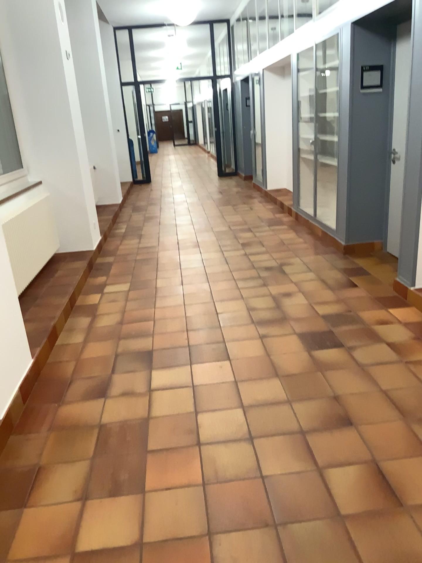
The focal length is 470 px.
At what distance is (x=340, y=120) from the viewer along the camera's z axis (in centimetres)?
464

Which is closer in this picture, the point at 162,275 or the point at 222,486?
the point at 222,486

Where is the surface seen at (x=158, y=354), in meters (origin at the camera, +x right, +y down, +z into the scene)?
(-0.34, 0.52, 3.11)

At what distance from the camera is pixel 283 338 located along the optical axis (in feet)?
10.4

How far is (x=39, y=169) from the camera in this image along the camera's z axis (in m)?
4.81

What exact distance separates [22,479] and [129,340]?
4.43ft

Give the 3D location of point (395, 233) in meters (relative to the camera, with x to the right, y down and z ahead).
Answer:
(1.78, -0.41, 4.51)

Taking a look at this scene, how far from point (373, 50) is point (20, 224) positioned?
139 inches

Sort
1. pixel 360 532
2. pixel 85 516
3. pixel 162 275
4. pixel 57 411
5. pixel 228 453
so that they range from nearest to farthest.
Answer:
pixel 360 532 → pixel 85 516 → pixel 228 453 → pixel 57 411 → pixel 162 275

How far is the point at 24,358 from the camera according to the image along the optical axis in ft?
8.82

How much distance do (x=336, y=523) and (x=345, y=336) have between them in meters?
1.56

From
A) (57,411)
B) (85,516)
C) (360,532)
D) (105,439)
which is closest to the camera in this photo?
(360,532)

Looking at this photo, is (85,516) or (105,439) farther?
(105,439)

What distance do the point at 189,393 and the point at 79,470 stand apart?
73cm

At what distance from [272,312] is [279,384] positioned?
1.03 m

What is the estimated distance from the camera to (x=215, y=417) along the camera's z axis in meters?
2.40

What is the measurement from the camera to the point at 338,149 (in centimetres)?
476

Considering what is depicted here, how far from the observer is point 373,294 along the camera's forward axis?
3795mm

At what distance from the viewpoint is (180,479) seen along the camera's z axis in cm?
201

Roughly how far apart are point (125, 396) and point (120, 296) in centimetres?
163

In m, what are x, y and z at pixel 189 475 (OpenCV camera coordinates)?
(-0.09, 0.87, 2.03)

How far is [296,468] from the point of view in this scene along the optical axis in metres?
2.01
